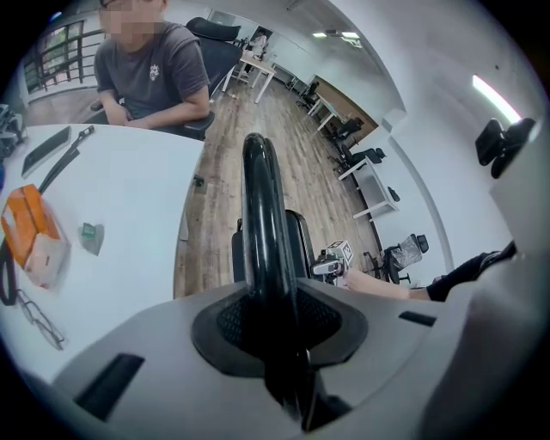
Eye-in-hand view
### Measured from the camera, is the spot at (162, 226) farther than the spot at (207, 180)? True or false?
false

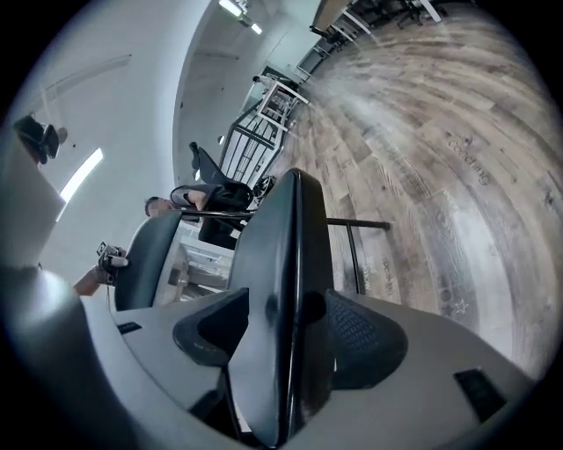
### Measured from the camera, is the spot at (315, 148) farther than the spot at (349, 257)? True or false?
true

